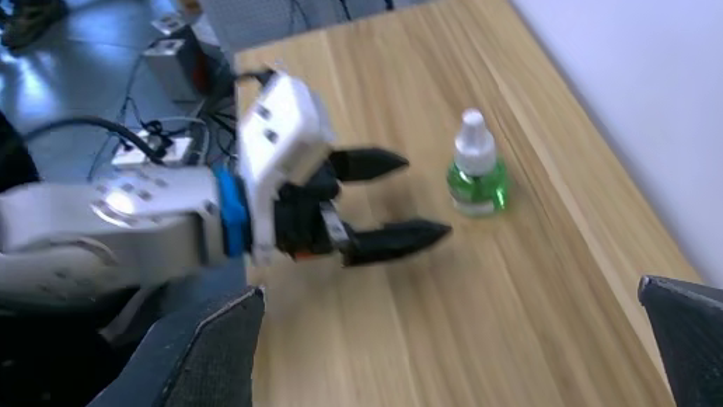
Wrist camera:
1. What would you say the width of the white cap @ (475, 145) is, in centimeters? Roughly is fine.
Looks like 3 centimeters.
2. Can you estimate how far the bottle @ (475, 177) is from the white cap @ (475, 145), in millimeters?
I'd say 27 millimeters.
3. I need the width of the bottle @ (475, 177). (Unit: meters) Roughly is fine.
0.04 meters, roughly.
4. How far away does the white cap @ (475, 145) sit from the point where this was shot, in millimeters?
That's 372 millimeters.
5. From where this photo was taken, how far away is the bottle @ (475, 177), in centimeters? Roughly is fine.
Approximately 39 centimeters.
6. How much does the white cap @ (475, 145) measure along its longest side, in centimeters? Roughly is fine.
My estimate is 5 centimeters.
